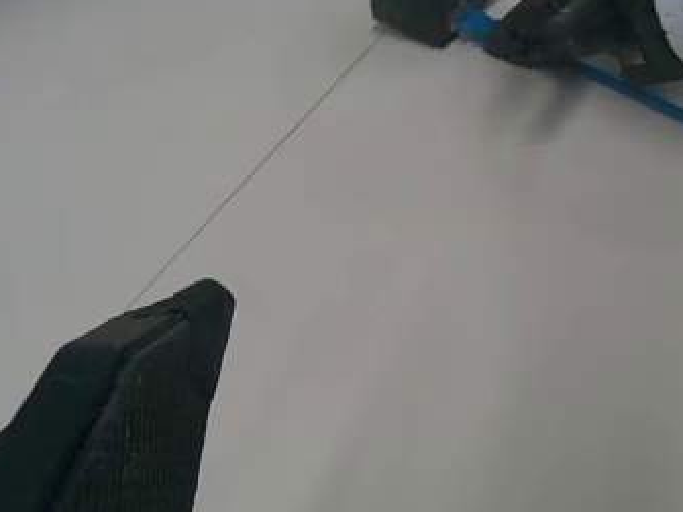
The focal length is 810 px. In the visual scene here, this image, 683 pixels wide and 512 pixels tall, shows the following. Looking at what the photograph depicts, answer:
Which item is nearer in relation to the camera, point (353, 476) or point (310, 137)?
point (353, 476)

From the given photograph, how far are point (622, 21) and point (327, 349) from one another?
172 millimetres

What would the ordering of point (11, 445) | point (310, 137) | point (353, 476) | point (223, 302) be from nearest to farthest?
point (11, 445), point (223, 302), point (353, 476), point (310, 137)

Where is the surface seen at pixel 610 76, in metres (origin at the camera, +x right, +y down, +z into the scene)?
(0.115, -0.077, 0.336)

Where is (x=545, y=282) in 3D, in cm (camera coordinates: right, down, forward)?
(6.9, 0.9, 26.9)

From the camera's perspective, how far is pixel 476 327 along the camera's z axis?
262 mm

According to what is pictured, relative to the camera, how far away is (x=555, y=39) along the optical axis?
31.4cm

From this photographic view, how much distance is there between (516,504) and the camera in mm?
214

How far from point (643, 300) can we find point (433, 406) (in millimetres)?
77

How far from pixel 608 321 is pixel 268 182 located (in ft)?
0.508

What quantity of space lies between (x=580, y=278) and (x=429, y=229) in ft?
0.201

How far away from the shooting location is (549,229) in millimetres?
287

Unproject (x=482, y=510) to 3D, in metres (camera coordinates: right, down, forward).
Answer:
(0.038, 0.068, 0.215)

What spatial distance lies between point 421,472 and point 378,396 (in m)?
0.031

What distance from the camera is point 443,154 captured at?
33.0cm

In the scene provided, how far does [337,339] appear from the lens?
27.1 centimetres

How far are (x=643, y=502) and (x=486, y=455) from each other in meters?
0.044

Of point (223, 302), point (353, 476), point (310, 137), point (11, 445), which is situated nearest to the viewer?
point (11, 445)

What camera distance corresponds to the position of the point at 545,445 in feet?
0.737

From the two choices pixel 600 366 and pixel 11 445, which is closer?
pixel 11 445

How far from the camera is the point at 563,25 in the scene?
31.1 cm

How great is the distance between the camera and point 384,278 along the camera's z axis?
28.7 centimetres
